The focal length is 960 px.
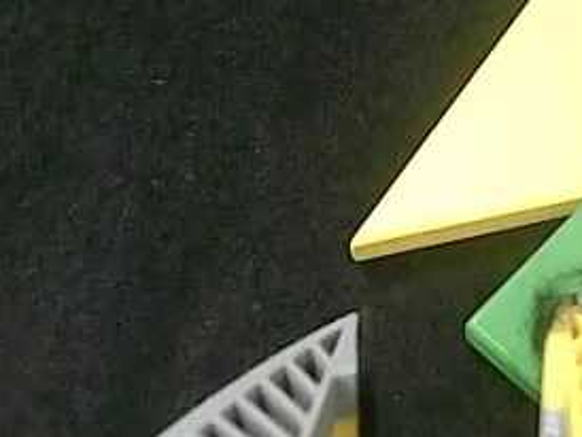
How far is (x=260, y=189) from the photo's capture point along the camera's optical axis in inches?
7.67

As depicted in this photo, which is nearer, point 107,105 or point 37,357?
point 37,357

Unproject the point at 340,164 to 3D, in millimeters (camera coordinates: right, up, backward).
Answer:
(10, 11, -194)

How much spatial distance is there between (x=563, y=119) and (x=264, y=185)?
0.199 feet

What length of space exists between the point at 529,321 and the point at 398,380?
27mm

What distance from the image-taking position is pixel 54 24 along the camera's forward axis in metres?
0.221

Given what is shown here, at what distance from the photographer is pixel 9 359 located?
7.48 inches

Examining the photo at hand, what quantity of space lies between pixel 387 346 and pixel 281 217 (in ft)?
0.111

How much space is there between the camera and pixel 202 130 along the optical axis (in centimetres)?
20.3

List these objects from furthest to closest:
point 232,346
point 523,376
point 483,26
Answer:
point 483,26 > point 232,346 > point 523,376

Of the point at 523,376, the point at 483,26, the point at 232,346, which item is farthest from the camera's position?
the point at 483,26

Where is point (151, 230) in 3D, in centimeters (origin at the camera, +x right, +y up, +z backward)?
(-2.7, -0.2, -19.5)

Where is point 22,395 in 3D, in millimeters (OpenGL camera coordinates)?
(-48, -32, -186)

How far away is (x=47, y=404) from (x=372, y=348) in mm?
60

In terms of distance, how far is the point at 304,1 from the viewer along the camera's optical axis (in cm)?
21.4

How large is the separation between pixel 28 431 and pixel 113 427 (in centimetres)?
1.5

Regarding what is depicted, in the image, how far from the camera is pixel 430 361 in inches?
6.87

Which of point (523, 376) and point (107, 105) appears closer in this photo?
point (523, 376)

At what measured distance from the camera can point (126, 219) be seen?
0.198 metres

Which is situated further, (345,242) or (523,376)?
(345,242)

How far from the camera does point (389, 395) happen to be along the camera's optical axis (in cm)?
17.3

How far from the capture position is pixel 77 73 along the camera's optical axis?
21.5 cm

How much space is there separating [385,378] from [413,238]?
0.026 meters
